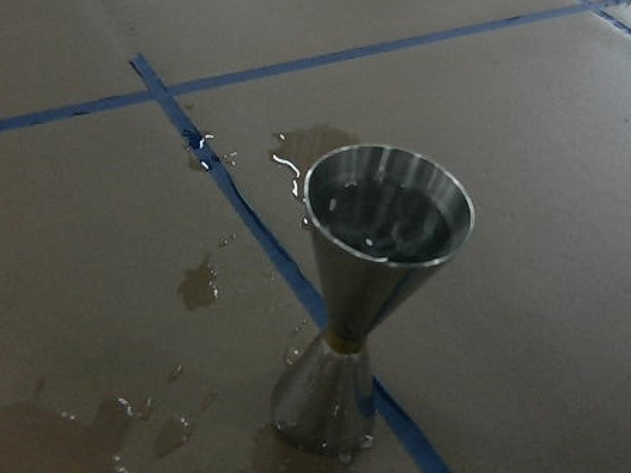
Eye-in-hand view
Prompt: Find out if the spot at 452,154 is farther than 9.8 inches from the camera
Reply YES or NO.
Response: YES

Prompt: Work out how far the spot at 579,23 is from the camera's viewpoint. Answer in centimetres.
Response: 53.5 centimetres

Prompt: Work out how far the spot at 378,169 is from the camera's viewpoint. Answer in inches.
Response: 8.0 inches

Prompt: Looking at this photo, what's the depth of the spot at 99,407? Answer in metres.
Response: 0.250 metres

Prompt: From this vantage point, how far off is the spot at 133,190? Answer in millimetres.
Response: 327 millimetres

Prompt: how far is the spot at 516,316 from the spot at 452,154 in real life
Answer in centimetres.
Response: 11.7 centimetres

